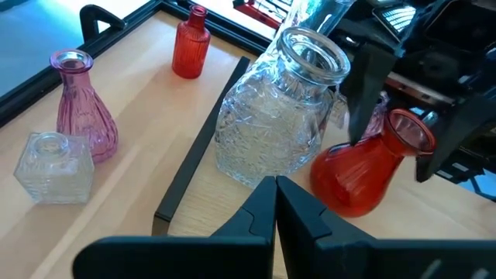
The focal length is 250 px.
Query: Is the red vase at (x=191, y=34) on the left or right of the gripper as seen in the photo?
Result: Left
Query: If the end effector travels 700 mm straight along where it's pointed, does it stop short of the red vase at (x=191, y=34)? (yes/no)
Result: No
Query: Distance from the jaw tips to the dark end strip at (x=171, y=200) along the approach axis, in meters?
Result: 0.042 m
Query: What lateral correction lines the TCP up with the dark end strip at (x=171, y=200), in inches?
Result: 2.4 in left
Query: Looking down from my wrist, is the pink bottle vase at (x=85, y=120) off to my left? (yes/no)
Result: Yes
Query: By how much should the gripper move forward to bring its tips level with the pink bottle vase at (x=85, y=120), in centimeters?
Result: 18.1 cm
